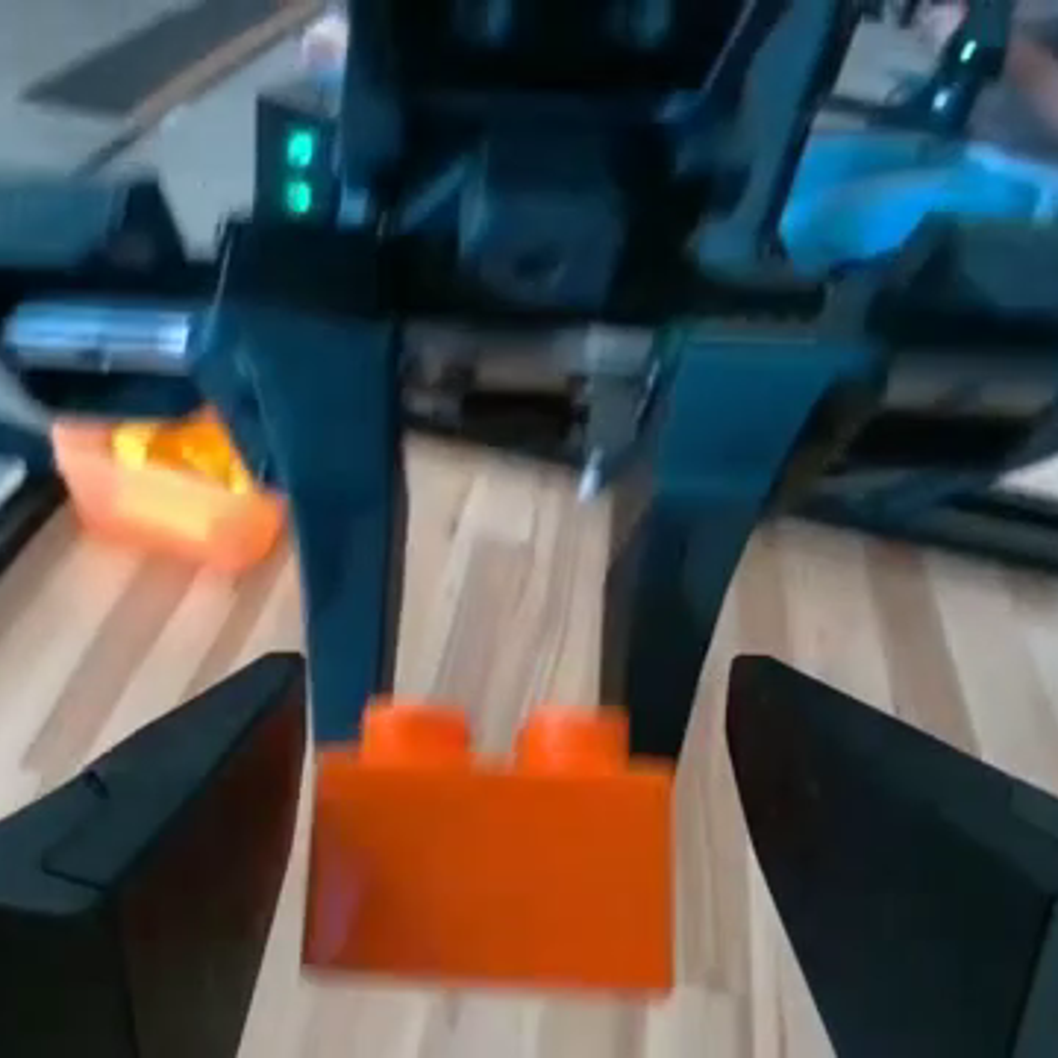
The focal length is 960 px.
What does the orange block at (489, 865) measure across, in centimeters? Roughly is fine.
2 centimeters.
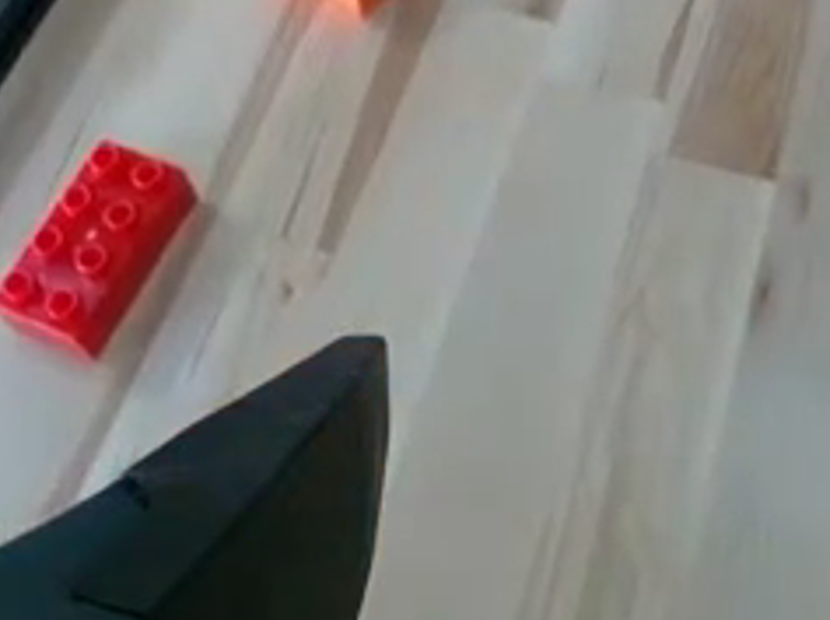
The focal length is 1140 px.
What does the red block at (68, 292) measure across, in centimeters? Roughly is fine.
4 centimeters.
